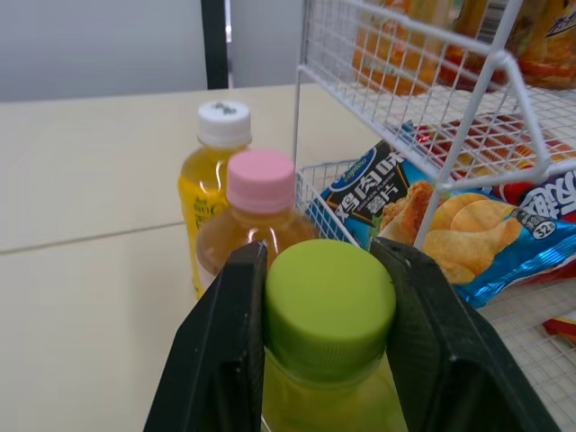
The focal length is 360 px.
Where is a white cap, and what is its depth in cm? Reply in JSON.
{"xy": [225, 119], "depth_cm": 18.9}
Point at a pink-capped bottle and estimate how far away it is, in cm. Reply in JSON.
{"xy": [261, 182], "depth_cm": 14.3}
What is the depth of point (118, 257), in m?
0.314
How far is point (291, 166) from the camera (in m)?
0.152
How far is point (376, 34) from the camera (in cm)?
22.6
